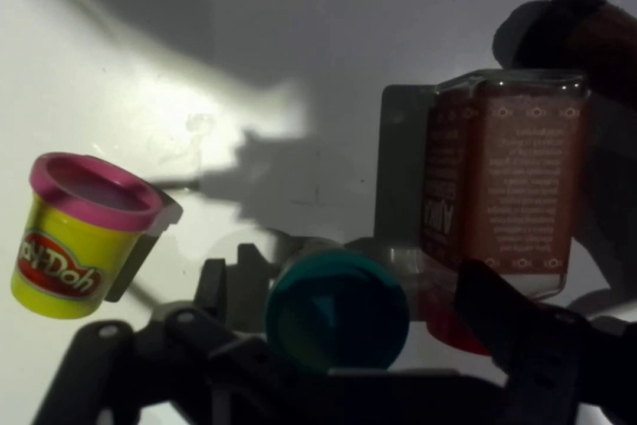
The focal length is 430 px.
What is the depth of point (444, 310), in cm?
17.5
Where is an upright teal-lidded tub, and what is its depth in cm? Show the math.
Pixel: (336, 306)
Edge pixels: (265, 312), (408, 304)
Apparent size = √((408 - 265)² + (312 - 304)²) = 143 px
Actual size ≈ 5.1 cm
Distance = focal length · actual size / apparent size = 430 · 5.1 / 143 = 15.3 cm
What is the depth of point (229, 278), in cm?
20.8
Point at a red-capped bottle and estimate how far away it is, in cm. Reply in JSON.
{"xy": [507, 189], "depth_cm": 15.4}
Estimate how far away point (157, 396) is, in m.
0.115
